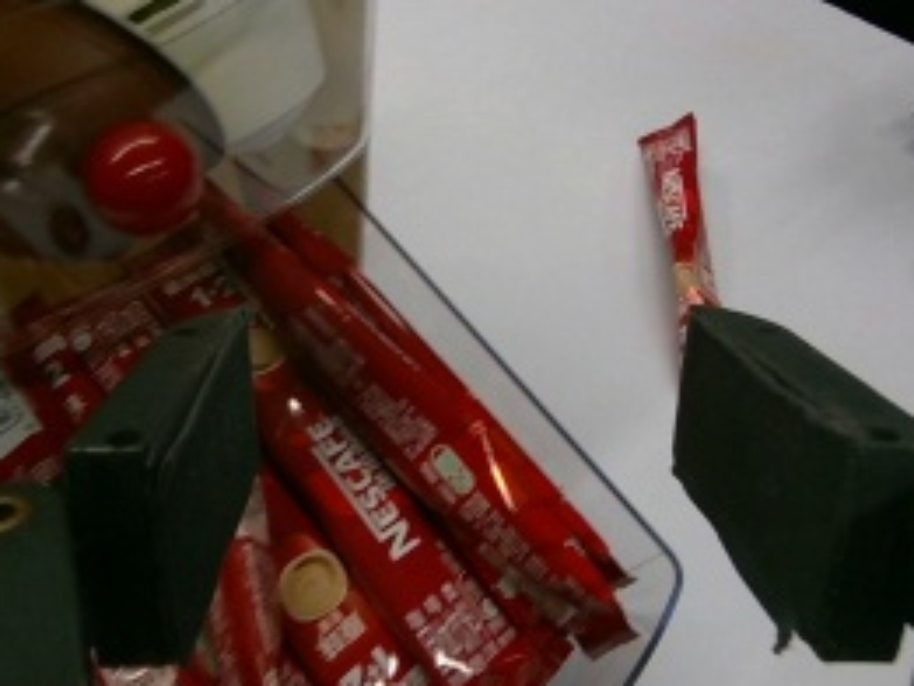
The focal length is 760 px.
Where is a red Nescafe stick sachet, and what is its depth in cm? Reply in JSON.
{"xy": [442, 449], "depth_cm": 17.6}
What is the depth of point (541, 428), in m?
0.190
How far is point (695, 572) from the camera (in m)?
0.223
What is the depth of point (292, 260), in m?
0.191
